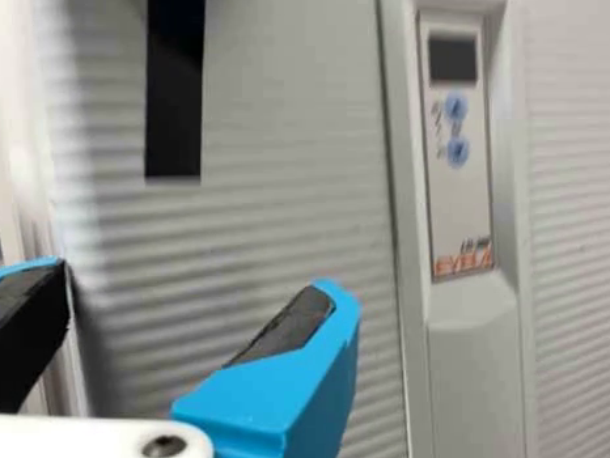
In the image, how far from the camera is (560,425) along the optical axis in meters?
0.30

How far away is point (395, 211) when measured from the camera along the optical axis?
248 mm

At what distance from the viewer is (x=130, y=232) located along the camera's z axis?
0.672 feet

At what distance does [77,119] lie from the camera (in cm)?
19.6

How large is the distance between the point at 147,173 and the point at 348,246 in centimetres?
8.4

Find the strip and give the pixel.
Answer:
(173,76)

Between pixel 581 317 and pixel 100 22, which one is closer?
pixel 100 22

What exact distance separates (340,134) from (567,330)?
0.17 metres

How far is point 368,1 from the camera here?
0.24 m

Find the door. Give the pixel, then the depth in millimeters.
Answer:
[280,217], 227 millimeters

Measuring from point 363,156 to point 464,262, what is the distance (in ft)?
0.24

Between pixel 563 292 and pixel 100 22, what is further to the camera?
pixel 563 292

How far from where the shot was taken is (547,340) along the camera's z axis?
294 millimetres

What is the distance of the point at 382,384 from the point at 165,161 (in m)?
0.13

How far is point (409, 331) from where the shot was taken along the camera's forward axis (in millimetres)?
254

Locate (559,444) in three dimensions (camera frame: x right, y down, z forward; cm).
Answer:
(13.4, 11.4, 30.2)

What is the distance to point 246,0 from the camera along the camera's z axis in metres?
0.22

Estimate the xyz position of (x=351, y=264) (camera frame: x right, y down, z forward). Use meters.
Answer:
(0.019, 0.015, 0.242)
